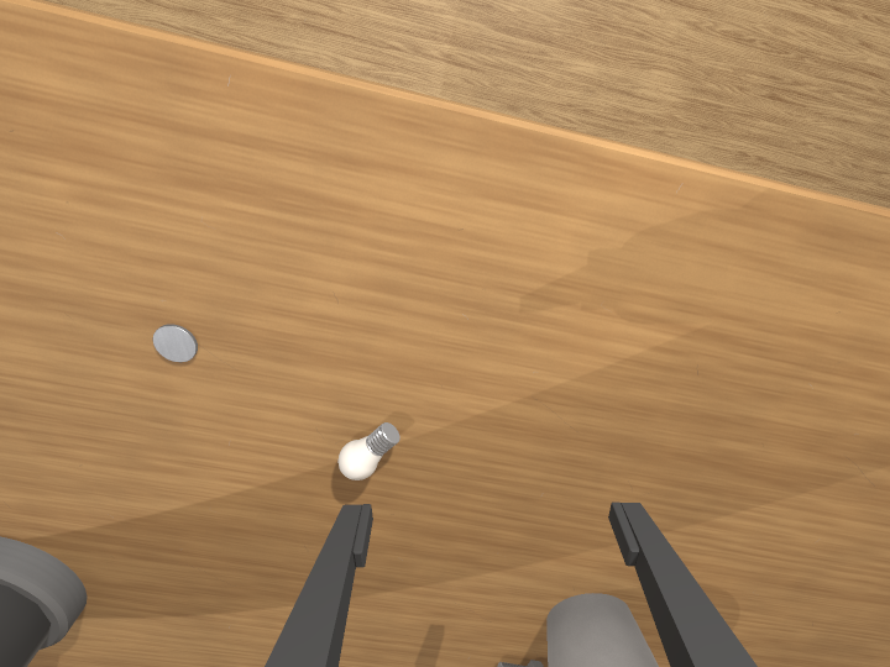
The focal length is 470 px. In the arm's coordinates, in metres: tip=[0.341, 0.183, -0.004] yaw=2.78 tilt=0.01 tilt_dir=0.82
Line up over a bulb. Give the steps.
Bulb: pixel (367, 452)
Where the gripper would land: (474, 339)
Gap right in the image ≈ -0.051 m
Gap up in the image ≈ -0.052 m
Image right, in the arm's axes = (cos(yaw), sin(yaw)) = (cos(2.78), sin(2.78)) = (-0.935, 0.354)
Image up, in the arm's axes = (-sin(yaw), cos(yaw)) = (-0.354, -0.935)
Move = gap right · image right + gap up · image up = -0.051 · (-0.935, 0.354) + (-0.052) · (-0.354, -0.935) = (0.066, 0.031) m
New position = tip + move = (0.341, 0.183) + (0.066, 0.031) = (0.407, 0.214) m
Distance to move = √(0.066² + 0.031²) = 0.073 m
Lined up already (within 0.02 m)? 0.073 ≥ 0.02, so no
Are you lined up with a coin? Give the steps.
Coin: pixel (174, 342)
Where the gripper would land: (474, 339)
Gap right in the image ≈ -0.134 m
Gap up in the image ≈ 0.002 m
Image right, in the arm's axes = (cos(yaw), sin(yaw)) = (cos(2.78), sin(2.78)) = (-0.935, 0.354)
Image up, in the arm's axes = (-sin(yaw), cos(yaw)) = (-0.354, -0.935)
Move = gap right · image right + gap up · image up = -0.134 · (-0.935, 0.354) + 0.002 · (-0.354, -0.935) = (0.125, -0.049) m
New position = tip + move = (0.341, 0.183) + (0.125, -0.049) = (0.466, 0.134) m
Distance to move = √(0.125² + (-0.049)²) = 0.134 m
Lined up (within 0.02 m)? 0.134 ≥ 0.02, so no
